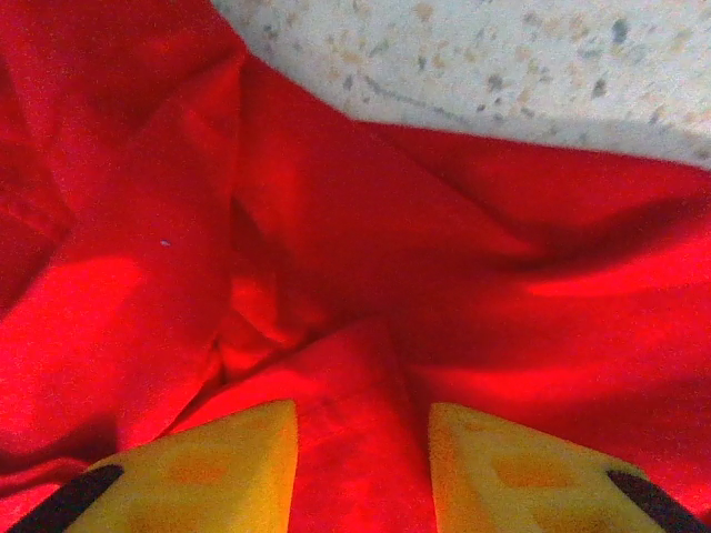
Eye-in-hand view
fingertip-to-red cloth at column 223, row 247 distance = 0.053 m
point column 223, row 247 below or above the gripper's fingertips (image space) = above
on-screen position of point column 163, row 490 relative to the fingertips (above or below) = below
